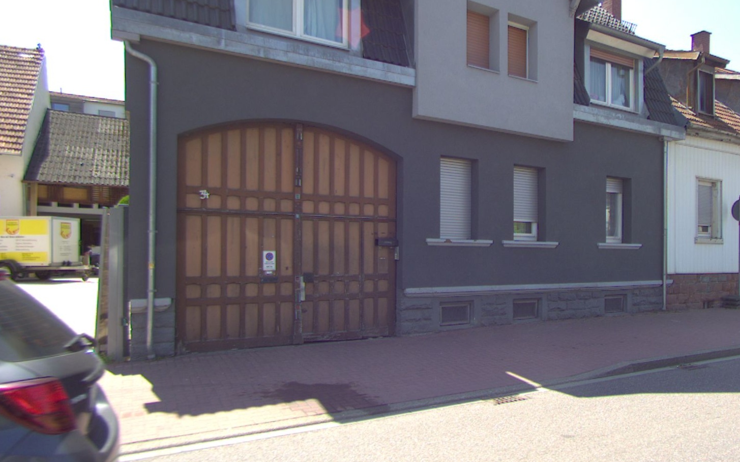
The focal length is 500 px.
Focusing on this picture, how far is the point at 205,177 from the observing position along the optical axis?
7.82m

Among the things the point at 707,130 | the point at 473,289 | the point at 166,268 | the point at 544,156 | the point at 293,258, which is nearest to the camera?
the point at 166,268

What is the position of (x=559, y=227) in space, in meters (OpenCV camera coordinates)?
(4.09, -0.07, 10.49)

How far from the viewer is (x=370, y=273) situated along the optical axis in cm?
893

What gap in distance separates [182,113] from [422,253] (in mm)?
4397

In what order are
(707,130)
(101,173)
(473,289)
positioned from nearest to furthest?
(473,289) < (707,130) < (101,173)

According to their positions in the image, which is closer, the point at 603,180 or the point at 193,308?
the point at 193,308

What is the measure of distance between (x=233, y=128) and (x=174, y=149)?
90 centimetres

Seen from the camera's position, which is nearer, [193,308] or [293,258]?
[193,308]

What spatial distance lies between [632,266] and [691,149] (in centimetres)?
388

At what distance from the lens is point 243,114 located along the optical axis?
25.7 feet

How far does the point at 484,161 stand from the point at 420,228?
1.95 meters

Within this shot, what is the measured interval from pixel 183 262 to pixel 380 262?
321 cm

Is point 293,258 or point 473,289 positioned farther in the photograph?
point 473,289

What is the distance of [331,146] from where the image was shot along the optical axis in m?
8.65

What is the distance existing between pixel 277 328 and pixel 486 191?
465cm

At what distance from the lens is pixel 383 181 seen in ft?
29.8

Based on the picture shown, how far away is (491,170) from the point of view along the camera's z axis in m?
9.73

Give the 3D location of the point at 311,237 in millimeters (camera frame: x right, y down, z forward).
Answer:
(-956, 105, 8452)

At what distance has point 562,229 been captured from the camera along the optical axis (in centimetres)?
1058

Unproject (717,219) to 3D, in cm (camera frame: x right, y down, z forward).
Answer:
(976, -31, 1320)

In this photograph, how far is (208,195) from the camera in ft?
25.7

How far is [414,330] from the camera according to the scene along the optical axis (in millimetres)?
9011
